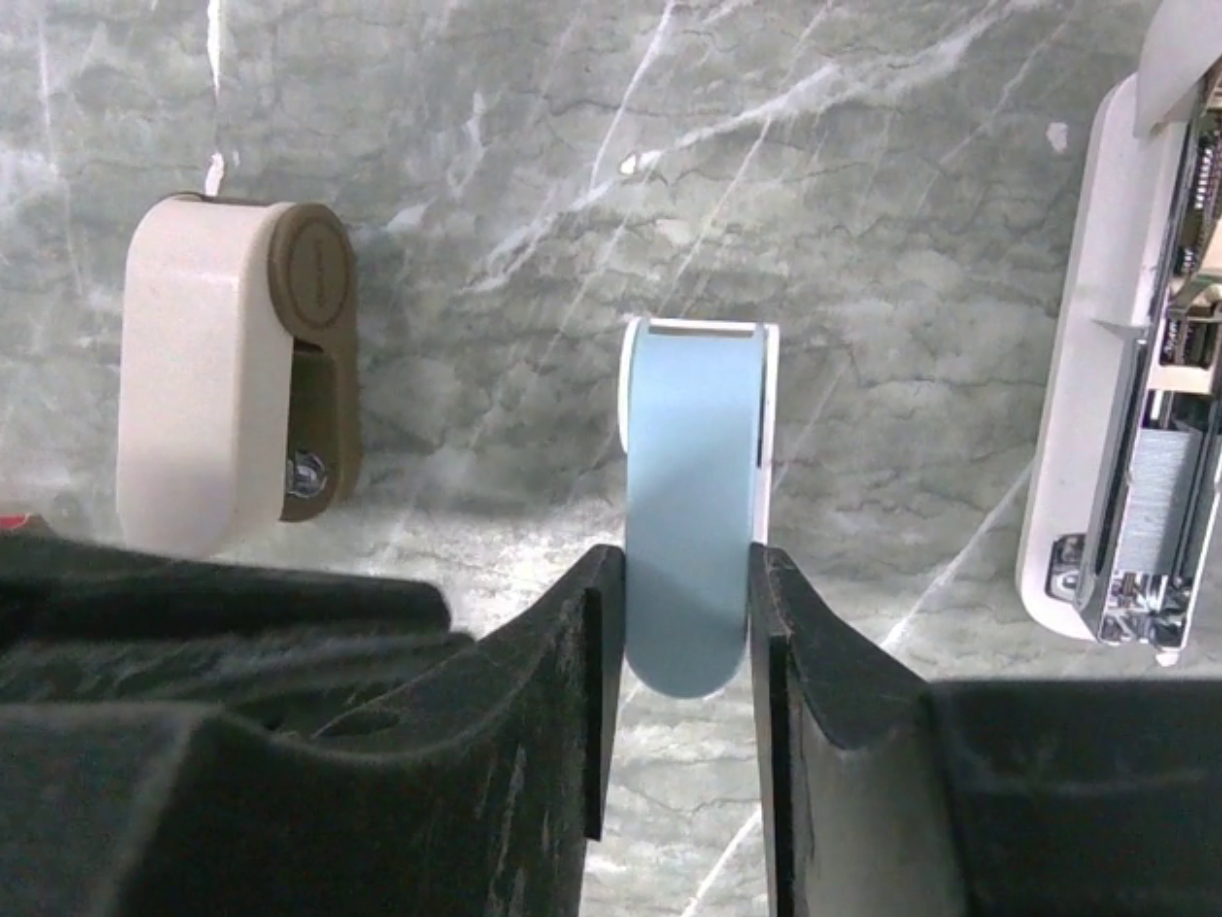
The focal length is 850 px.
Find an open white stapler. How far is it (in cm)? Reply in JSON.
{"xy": [1069, 389], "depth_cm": 15.7}
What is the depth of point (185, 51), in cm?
16.3
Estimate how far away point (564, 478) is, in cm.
17.8
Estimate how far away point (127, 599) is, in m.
0.101
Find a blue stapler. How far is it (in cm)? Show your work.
Position in the image: (696, 428)
Edge pixels: (625, 505), (767, 512)
Size in the image = √((767 − 625)² + (512 − 505)²) = 142 px
Actual size ≈ 2.4 cm
Depth = focal length × actual size / size in the image = 850 × 2.4 / 142 = 14.4 cm
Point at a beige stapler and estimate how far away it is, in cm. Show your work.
Position in the image: (214, 370)
Edge pixels: (235, 540), (248, 203)
Size in the image = √((248 − 235)² + (540 − 203)²) = 337 px
Actual size ≈ 5.9 cm
Depth = focal length × actual size / size in the image = 850 × 5.9 / 337 = 14.9 cm
